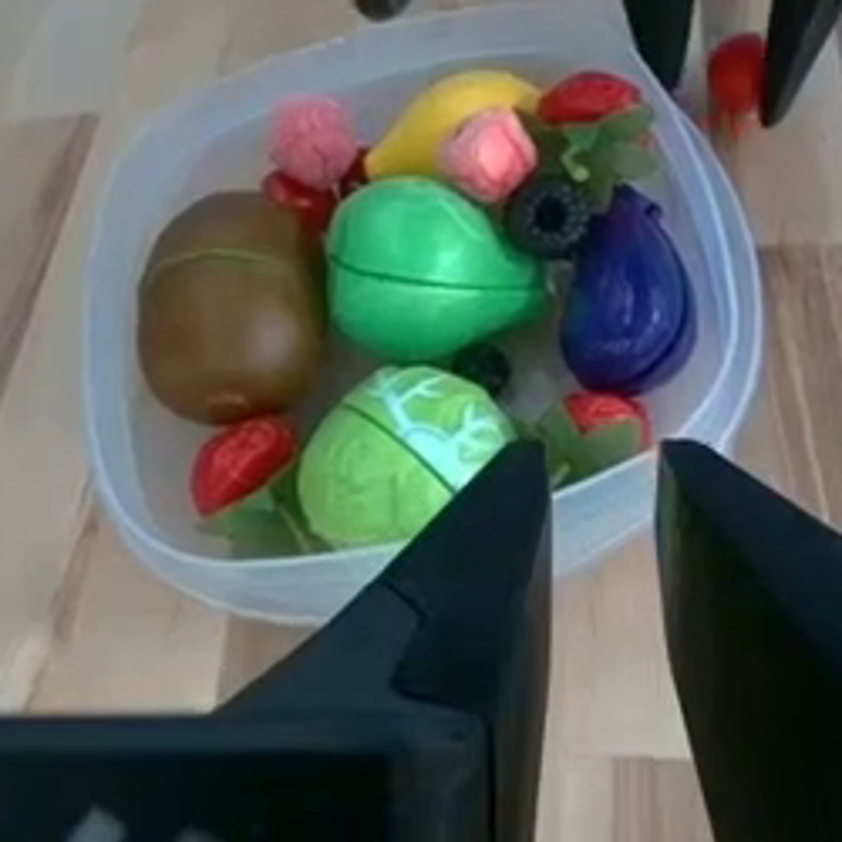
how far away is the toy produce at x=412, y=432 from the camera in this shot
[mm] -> Roughly 255 millimeters from the viewpoint.
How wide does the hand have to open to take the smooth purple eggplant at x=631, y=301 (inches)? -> Close to 1.2 inches.
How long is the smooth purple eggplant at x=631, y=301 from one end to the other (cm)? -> Roughly 5.0 centimeters.
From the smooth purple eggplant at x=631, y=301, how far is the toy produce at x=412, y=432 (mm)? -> About 68 millimeters, straight-line.
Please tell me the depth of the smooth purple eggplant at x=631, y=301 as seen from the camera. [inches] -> It's roughly 11.2 inches from the lens.
